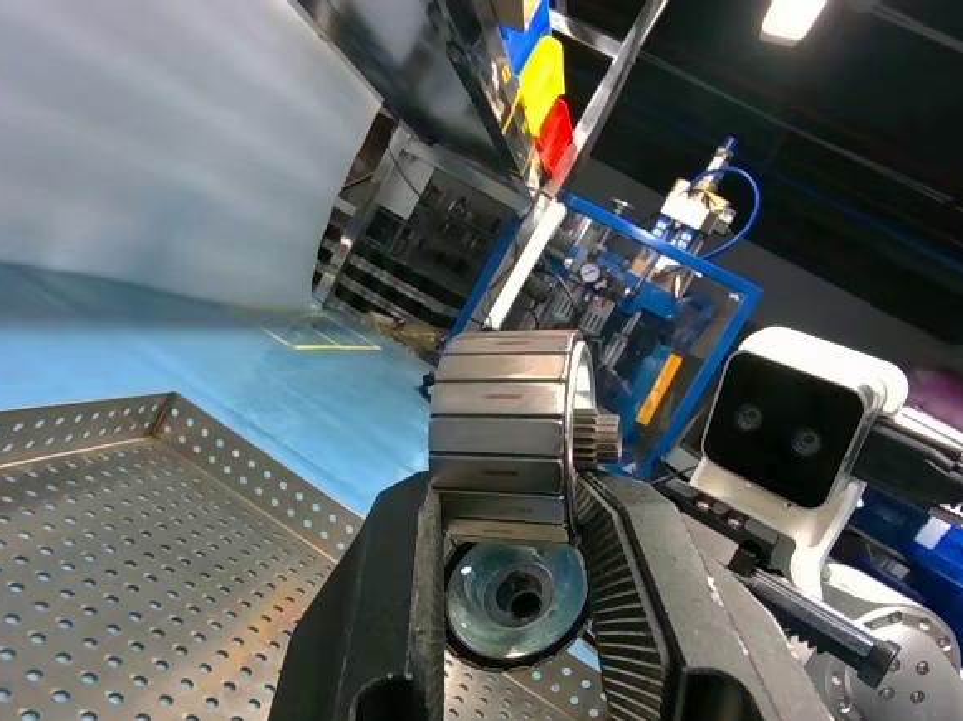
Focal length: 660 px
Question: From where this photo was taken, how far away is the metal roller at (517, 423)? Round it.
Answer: Around 0.10m

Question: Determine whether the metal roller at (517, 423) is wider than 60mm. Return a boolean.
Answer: False

